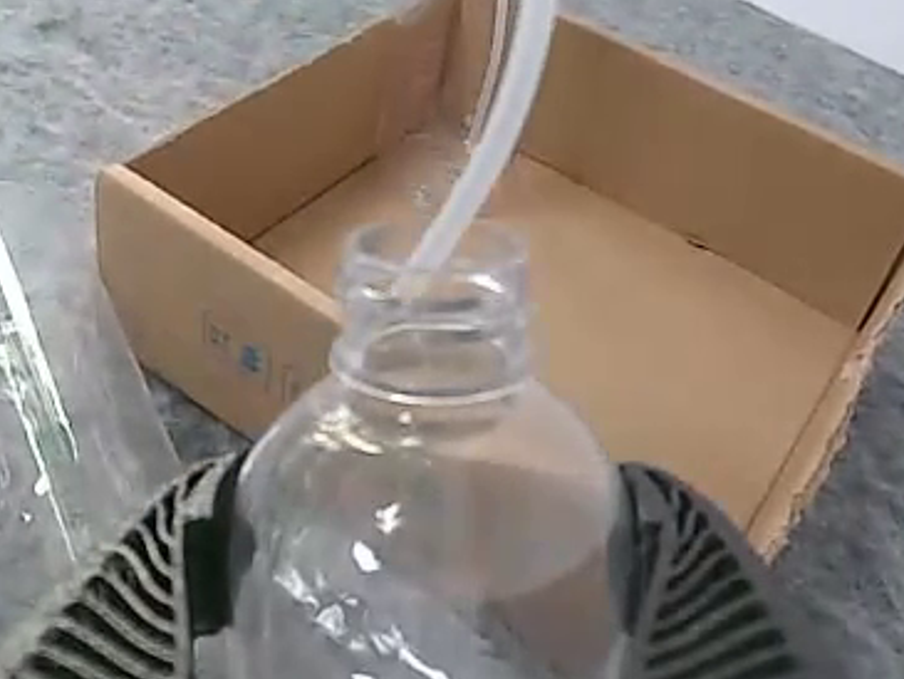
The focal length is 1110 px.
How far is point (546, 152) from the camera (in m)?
0.399
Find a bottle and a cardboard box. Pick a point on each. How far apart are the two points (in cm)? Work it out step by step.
Bottle: pixel (427, 553), depth ≈ 11.3 cm
Cardboard box: pixel (729, 256), depth ≈ 37.5 cm
Offset across the image ≈ 9.6 cm
Depth offset = 37.5 - 11.3 = 26.2 cm
Distance = √(offset across the image² + depth offset²) = √(9.6² + 26.2²) = 27.9 cm
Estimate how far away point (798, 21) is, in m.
0.516
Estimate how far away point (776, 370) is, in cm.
34.5
